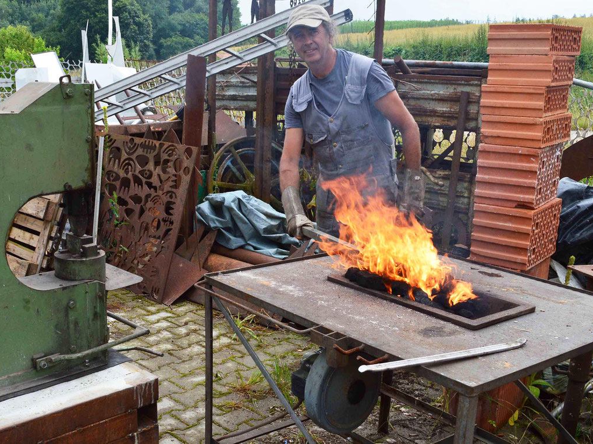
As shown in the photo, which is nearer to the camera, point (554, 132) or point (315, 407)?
point (315, 407)

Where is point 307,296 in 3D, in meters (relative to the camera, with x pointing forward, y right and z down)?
(2.68, 0.05, 0.34)

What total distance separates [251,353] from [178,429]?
105cm

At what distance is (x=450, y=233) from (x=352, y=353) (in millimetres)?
4549

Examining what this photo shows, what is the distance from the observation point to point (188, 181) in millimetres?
5440

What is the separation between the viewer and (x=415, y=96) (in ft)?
21.0

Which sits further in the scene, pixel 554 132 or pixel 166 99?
pixel 166 99

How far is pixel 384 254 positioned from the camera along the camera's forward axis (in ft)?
9.67

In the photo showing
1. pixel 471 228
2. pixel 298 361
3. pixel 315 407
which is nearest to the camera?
pixel 315 407

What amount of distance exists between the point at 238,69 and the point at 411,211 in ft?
16.9

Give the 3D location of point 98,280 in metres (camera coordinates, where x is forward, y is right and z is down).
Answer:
(2.26, -0.77, 0.23)

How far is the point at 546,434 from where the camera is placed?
3.45 metres

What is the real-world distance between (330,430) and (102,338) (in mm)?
1089

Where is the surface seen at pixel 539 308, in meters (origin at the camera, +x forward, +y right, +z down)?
(2.61, 1.09, 0.39)

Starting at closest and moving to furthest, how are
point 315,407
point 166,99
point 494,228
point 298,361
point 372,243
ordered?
point 315,407
point 372,243
point 494,228
point 298,361
point 166,99

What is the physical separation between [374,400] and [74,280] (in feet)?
4.79

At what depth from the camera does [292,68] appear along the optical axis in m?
6.96

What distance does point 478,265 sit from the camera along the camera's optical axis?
3304 millimetres

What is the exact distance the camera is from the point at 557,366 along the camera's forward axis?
3.72 metres

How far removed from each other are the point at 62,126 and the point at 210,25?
19.9 ft

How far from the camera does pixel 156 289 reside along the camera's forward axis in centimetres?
565

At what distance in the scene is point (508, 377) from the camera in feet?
6.30

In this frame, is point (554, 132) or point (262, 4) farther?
point (262, 4)
